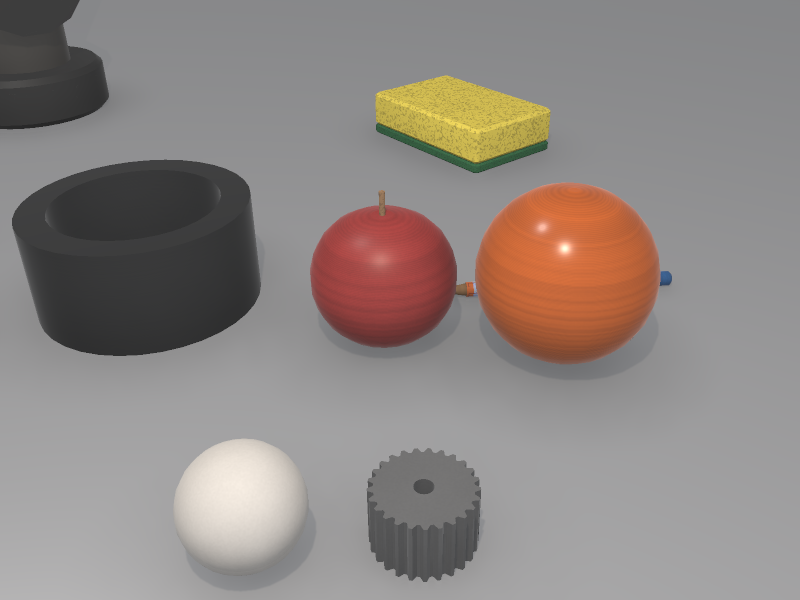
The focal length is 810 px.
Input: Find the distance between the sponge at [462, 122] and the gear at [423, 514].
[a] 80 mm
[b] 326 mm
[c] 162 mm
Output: b
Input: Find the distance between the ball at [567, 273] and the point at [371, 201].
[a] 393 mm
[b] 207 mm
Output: b
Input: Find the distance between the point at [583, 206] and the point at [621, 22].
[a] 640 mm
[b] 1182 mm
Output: a
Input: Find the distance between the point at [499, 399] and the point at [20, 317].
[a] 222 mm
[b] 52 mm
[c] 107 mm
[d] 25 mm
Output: a
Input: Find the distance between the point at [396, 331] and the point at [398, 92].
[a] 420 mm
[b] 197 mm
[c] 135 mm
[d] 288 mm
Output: d
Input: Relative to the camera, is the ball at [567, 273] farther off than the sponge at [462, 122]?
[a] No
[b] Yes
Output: a
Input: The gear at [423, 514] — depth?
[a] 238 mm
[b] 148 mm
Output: a
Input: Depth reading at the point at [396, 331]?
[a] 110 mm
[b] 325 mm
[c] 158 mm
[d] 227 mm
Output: b
